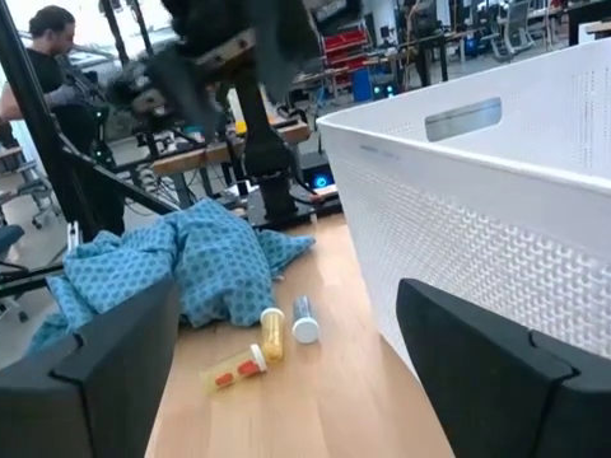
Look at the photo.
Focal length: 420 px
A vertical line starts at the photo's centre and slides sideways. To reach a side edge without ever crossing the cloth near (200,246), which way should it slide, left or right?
Right.
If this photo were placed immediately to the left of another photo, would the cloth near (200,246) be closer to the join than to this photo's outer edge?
No.
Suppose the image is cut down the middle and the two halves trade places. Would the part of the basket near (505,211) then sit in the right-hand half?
No.
